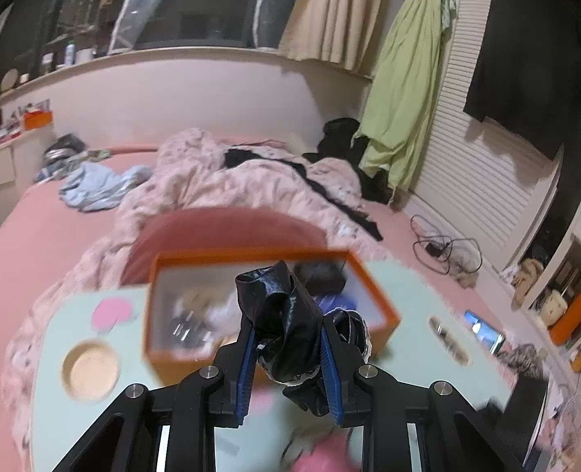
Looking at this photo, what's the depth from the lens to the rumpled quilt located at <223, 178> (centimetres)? 61.4 centimetres
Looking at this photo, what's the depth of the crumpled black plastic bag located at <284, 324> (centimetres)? 9.7 centimetres
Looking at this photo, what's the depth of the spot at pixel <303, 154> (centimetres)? 116.9 centimetres
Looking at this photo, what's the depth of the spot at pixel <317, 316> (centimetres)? 10.3 centimetres
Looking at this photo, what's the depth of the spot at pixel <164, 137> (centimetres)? 112.5 centimetres
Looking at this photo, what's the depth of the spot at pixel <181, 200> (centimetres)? 58.4 centimetres
